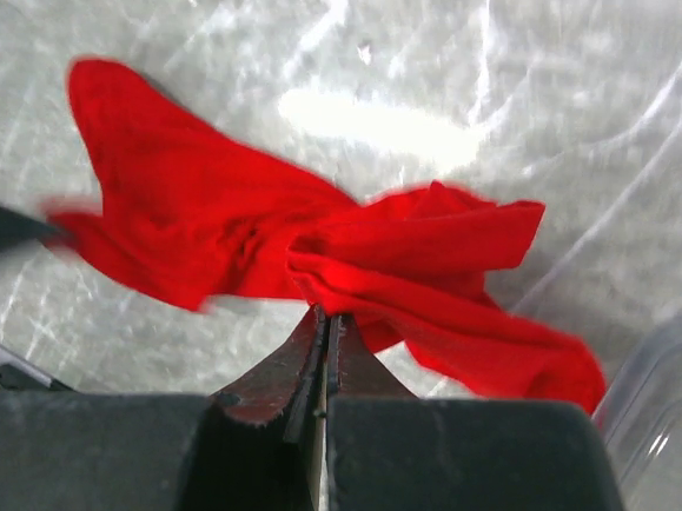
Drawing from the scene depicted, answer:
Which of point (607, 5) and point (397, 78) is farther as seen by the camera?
point (397, 78)

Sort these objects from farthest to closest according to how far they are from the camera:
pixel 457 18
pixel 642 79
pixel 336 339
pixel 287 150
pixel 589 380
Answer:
1. pixel 287 150
2. pixel 457 18
3. pixel 642 79
4. pixel 589 380
5. pixel 336 339

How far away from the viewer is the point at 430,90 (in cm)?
34.0

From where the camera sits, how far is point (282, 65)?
38.4cm

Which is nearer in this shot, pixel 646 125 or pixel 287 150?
pixel 646 125

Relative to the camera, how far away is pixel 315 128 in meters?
0.379

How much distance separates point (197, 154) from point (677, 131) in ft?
1.184

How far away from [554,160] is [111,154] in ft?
1.267

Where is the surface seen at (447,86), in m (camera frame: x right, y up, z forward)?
(0.077, 0.123, 0.335)

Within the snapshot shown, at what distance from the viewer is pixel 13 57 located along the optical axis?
508 mm

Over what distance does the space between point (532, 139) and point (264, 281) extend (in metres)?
0.236

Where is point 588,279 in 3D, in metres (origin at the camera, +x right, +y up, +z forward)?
(0.169, -0.017, 0.312)

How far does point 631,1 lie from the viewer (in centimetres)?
28.6

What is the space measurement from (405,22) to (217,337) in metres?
0.315

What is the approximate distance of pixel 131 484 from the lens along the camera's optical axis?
0.030 m

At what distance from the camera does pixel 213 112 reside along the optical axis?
41.5 centimetres

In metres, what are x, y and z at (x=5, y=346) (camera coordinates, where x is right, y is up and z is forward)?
(-0.413, -0.112, 0.569)

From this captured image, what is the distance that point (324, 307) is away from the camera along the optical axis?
138mm

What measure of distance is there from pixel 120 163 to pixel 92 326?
7.43 inches

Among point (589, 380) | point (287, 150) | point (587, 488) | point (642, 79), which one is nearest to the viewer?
point (587, 488)

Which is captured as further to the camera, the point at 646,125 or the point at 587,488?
the point at 646,125

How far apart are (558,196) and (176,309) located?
0.354m

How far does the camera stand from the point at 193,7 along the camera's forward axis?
0.412 meters
